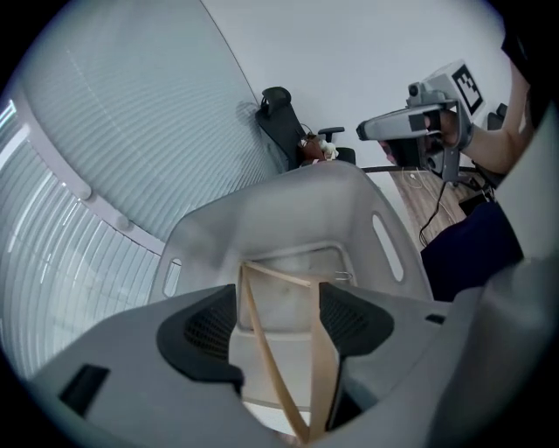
A straight line from the surface at column 326, row 106 to the surface at column 334, row 129 would be 21.9 centimeters long.
In terms of distance to the camera, between the surface at column 238, row 133 and the surface at column 290, row 188 the larger belongs to the surface at column 238, row 133.
From the lens, the surface at column 326, row 106 is about 87.6 centimeters away.
The z-distance from the camera to the surface at column 334, row 129 is 97.2 centimeters.
The camera is separated from the surface at column 372, row 131 by 11.0 centimeters.
The actual distance between the surface at column 238, row 133 and the surface at column 372, row 131 is close to 68.7 centimeters.
Depth comparison of the surface at column 296, row 140 and the surface at column 210, row 308: the farther is the surface at column 296, row 140.
Measured in 3D, the distance from the surface at column 290, row 188 to the surface at column 296, row 140 is 99.5 centimeters.
